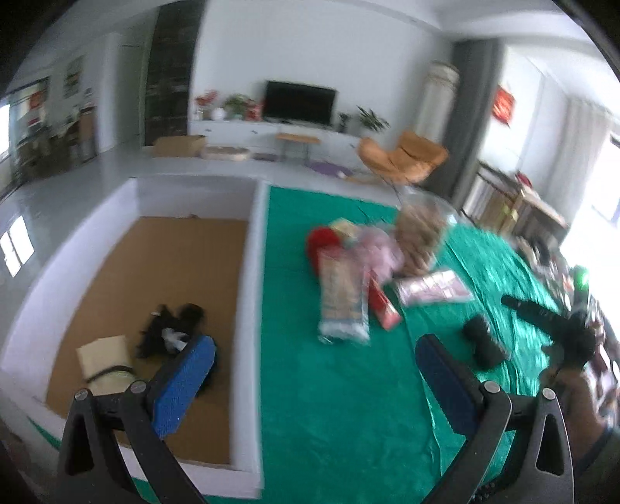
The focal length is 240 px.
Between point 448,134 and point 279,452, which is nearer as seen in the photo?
point 279,452

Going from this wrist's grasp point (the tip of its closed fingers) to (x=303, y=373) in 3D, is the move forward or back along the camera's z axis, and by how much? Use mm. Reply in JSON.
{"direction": "forward", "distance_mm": 135}

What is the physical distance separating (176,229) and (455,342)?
0.555m

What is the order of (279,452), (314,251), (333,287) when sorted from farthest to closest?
1. (314,251)
2. (333,287)
3. (279,452)

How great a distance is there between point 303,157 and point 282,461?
2886 millimetres

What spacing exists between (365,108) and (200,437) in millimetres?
3162

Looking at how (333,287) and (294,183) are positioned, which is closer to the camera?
(333,287)

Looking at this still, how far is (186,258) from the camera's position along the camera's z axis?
364mm

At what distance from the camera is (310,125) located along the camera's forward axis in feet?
8.392

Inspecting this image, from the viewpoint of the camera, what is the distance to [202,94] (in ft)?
7.168

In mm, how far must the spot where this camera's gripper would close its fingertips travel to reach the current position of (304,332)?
191

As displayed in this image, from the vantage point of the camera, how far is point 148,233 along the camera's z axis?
390 mm

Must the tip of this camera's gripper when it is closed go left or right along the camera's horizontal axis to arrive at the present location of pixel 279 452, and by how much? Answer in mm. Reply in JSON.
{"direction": "left", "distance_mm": 34}

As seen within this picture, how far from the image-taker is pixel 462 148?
2020 mm

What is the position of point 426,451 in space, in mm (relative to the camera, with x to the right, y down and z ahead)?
(133, 218, 194)

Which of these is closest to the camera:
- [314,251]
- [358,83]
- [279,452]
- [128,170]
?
[279,452]

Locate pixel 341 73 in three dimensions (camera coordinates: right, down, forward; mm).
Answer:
(326, -2285, 2137)

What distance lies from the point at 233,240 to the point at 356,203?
384mm

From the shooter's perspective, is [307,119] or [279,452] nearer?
[279,452]

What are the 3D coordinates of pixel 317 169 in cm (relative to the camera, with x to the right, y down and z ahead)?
(4.7, -107.1, 249.8)

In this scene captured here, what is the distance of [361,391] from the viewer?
0.256 meters

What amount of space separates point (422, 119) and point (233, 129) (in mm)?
2288

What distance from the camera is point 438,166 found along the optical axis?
95.17 inches

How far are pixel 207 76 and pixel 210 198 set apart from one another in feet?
9.696

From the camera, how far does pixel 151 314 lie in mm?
268

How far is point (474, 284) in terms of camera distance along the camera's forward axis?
0.468m

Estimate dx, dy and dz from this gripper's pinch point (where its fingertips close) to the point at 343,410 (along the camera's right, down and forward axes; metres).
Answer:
(0.034, 0.128, 0.104)
